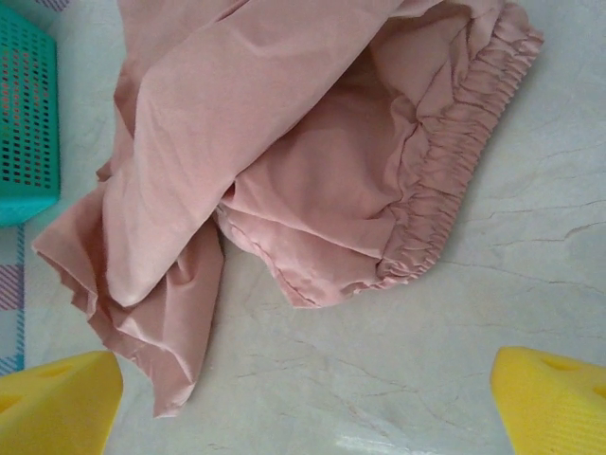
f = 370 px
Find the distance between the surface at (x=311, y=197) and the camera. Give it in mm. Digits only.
193

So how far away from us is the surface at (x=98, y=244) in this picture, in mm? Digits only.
359

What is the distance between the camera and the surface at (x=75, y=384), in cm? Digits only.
7.7

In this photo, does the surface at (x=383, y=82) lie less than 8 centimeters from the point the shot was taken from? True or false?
False.

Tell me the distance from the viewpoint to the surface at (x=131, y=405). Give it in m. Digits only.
0.418

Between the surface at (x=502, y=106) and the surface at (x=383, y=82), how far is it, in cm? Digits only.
6.1

